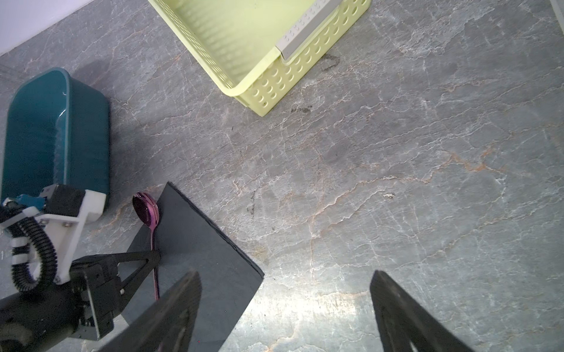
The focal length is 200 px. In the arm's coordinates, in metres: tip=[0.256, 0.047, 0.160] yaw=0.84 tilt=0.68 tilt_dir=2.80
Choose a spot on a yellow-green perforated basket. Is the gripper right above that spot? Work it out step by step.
Yellow-green perforated basket: at (230, 32)
Where the gripper would land: (319, 234)
Gap right in the image: about -0.126 m
Gap up in the image: about 0.278 m
Image right, in the arm's axes = (cos(yaw), sin(yaw)) = (cos(0.84), sin(0.84)) = (0.667, 0.745)
Image up, in the arm's axes = (-sin(yaw), cos(yaw)) = (-0.745, 0.667)
Move = gap right * image right + gap up * image up = -0.126 * (0.667, 0.745) + 0.278 * (-0.745, 0.667) = (-0.291, 0.092) m
Target = tip + move = (0.256, 0.047) + (-0.291, 0.092) = (-0.035, 0.139) m
Length of the move = sqrt((-0.291)^2 + 0.092^2) = 0.305 m
Lined up (within 0.02 m)? 0.305 >= 0.02, so no
